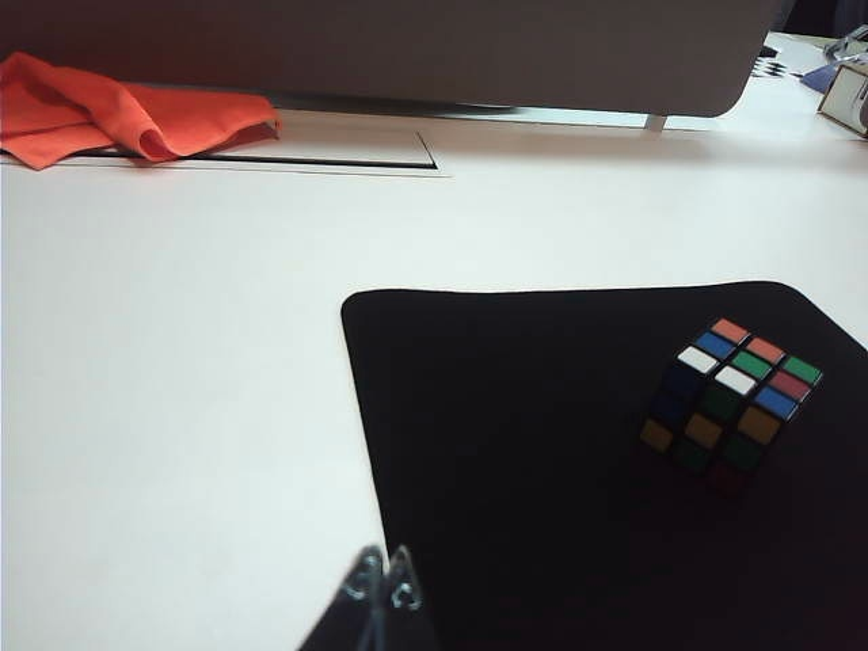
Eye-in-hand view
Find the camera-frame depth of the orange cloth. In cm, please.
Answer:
53.6 centimeters
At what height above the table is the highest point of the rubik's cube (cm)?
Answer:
6.1 centimeters
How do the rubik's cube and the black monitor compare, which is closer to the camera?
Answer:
the rubik's cube
